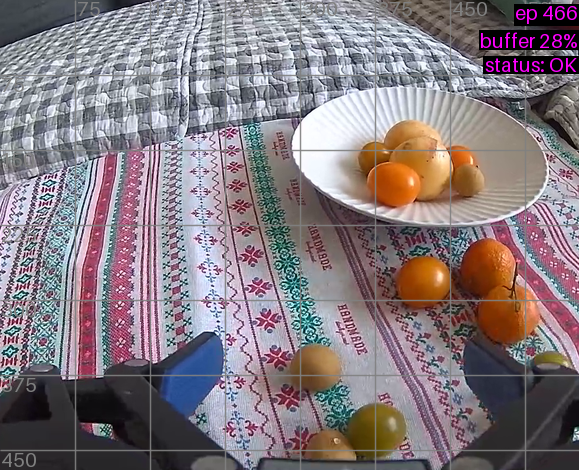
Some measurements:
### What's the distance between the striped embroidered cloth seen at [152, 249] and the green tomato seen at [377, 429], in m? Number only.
0.212

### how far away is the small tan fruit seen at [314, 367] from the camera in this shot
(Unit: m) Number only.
0.227

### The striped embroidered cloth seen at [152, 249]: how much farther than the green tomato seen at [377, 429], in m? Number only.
0.129

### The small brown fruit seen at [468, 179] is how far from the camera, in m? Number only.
0.311

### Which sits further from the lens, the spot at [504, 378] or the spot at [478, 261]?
spot at [478, 261]

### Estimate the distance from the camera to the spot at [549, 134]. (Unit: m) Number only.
0.405

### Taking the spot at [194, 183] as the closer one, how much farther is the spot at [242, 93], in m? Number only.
0.063

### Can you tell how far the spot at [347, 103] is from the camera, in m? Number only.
0.407

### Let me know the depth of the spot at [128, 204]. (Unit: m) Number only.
0.371

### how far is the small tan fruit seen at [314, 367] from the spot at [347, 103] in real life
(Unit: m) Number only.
0.272

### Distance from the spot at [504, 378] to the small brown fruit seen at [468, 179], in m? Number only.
0.243

